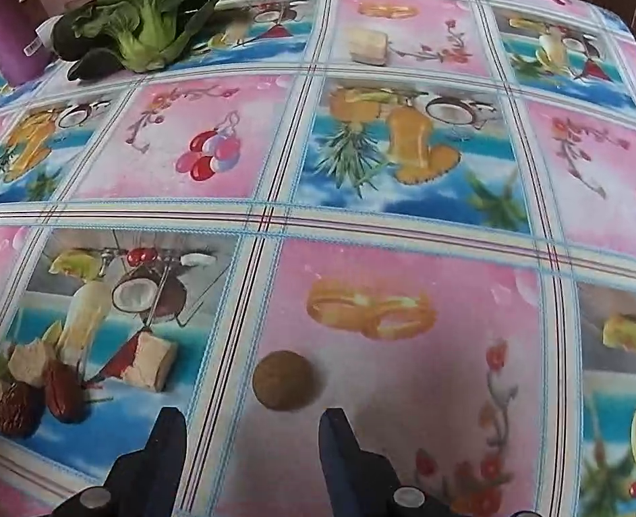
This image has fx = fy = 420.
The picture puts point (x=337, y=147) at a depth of 23.3 cm.
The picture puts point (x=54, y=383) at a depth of 14.9 cm.
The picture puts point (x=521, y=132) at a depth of 23.8 cm.
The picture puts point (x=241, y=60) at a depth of 30.6 cm.
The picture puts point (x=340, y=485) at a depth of 9.0 cm.
